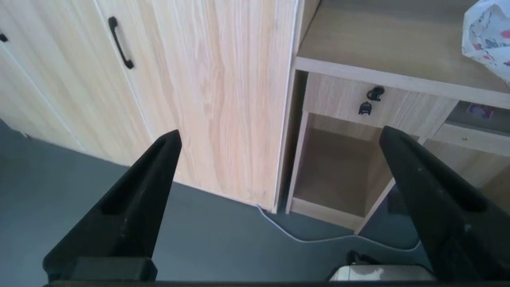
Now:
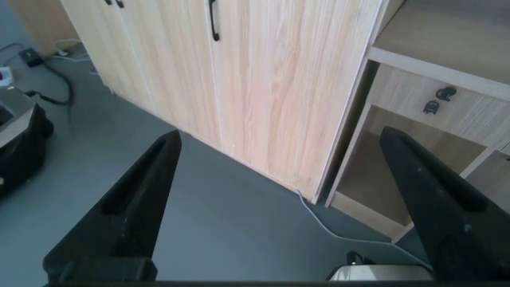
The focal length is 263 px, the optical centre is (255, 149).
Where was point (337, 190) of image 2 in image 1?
[294, 196]
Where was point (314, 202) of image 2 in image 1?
[274, 212]
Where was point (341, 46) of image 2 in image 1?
[265, 60]
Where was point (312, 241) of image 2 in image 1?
[280, 253]
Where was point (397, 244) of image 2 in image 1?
[360, 234]
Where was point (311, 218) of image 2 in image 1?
[275, 228]
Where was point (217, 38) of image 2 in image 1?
[130, 66]
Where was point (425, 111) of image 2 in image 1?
[361, 112]
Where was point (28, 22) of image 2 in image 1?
out of view
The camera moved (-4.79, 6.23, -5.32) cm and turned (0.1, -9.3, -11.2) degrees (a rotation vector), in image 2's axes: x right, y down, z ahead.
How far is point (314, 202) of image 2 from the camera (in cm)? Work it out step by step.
In image 1: (274, 212)
Lens distortion: small
With the camera's turn undone = (274, 212) rotated by (-0.1, 9.3, 11.2) degrees = (304, 221)
Disparity in y = 221 - 202 = 19 px
Pixels from centre = 221 - 149 = 72 px
Depth = (focal length × move down - pixels from centre × move ahead) / disparity = (263 × 6.23 - 72 × (-5.32)) / 19 = (1638.49 - (-383.04)) / 19 = 2021.53 / 19 = 106.4 cm
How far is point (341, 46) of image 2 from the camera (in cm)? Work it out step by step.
In image 1: (265, 60)
Lens distortion: small
With the camera's turn undone = (265, 60) rotated by (-0.1, 9.3, 11.2) degrees = (326, 66)
Disparity in y = 66 - 46 = 20 px
Pixels from centre = 66 - 149 = -83 px
Depth = (focal length × move down - pixels from centre × move ahead) / disparity = (263 × 6.23 - (-83) × (-5.32)) / 20 = (1638.49 - 441.56) / 20 = 1196.93 / 20 = 59.8 cm
